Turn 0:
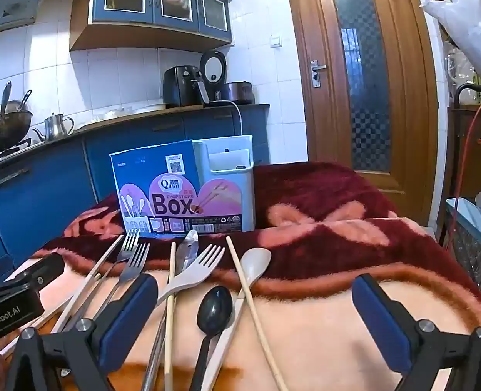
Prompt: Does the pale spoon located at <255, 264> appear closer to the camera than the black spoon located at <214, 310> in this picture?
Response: No.

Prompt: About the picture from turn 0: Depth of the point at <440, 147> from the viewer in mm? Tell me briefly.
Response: Depth: 1004 millimeters.

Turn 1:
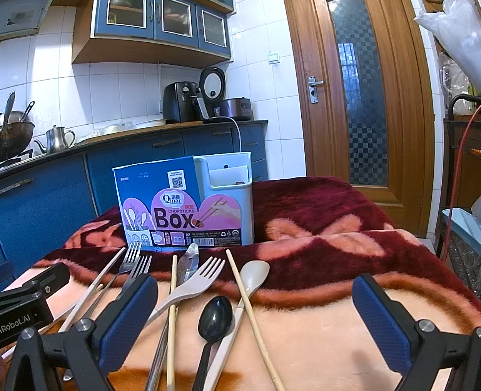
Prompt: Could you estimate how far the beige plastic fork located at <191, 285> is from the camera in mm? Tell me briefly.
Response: Close to 196 millimeters.

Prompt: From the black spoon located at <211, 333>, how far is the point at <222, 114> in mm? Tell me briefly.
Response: My estimate is 1503 millimeters.

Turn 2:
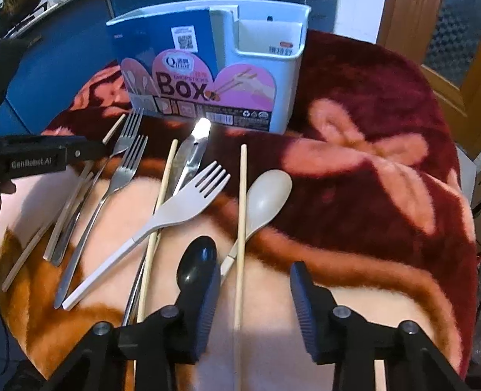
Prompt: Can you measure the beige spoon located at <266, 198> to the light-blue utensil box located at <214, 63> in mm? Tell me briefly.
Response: The distance is about 113 millimeters.

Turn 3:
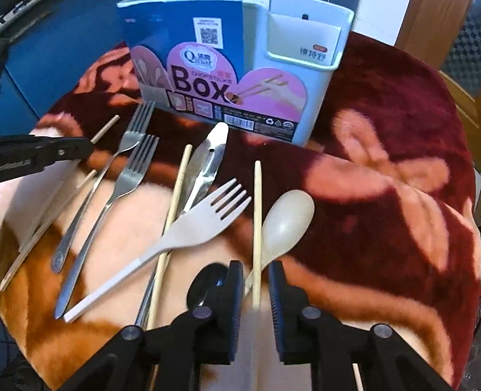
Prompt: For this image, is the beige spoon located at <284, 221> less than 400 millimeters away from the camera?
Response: Yes.

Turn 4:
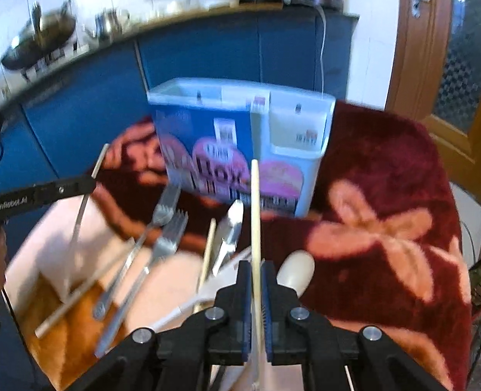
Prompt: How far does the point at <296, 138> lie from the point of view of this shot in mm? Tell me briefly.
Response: 244 millimeters from the camera.

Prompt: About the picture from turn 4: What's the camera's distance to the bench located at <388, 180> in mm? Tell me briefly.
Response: That's 263 millimeters.

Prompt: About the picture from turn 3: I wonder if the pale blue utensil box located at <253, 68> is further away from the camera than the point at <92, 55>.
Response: No.

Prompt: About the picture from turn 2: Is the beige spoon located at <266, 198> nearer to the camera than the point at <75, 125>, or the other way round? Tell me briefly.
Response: The beige spoon located at <266, 198> is closer.

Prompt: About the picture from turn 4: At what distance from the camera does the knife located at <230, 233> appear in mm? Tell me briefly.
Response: 226 millimeters, roughly.

